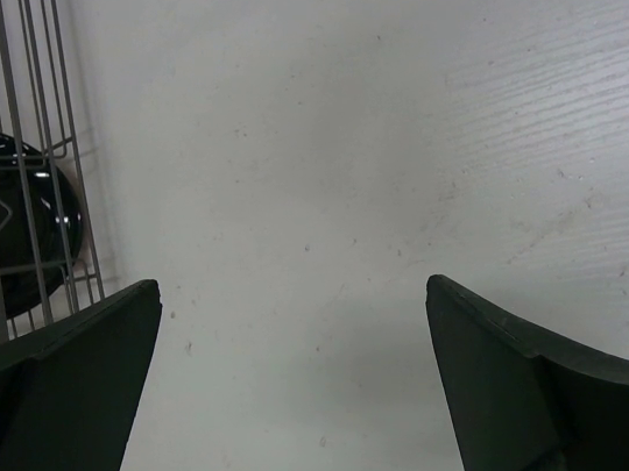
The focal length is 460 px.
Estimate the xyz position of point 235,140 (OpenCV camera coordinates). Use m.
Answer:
(-0.053, -0.064, 0.309)

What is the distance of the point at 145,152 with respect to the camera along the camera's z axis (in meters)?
0.350

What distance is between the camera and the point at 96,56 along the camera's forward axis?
369 mm

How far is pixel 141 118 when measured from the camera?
1.144ft

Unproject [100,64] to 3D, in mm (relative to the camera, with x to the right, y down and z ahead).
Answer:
(-174, -139, 367)

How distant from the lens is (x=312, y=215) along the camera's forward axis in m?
0.285

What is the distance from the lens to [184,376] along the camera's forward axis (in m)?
0.345

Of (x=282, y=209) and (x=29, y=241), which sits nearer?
(x=282, y=209)

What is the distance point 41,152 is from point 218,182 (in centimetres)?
18.6

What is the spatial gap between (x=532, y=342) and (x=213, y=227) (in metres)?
0.261

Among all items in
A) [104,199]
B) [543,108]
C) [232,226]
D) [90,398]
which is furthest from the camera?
[104,199]

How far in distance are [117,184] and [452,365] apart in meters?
0.321

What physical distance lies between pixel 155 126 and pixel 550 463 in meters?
0.333

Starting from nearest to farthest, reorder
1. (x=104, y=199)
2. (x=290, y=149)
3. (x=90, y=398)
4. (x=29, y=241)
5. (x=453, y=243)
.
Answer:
1. (x=90, y=398)
2. (x=453, y=243)
3. (x=290, y=149)
4. (x=29, y=241)
5. (x=104, y=199)

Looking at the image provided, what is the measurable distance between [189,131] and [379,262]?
6.57 inches

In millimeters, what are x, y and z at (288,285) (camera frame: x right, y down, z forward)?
(-17, 32, 297)

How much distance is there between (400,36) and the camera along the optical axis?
0.253 m

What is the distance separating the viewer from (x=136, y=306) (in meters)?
0.128

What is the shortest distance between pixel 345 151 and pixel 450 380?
0.173 metres

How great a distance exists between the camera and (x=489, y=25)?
231 millimetres

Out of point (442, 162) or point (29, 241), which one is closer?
point (442, 162)

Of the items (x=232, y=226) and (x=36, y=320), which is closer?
(x=232, y=226)

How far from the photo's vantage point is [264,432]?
31.4 centimetres
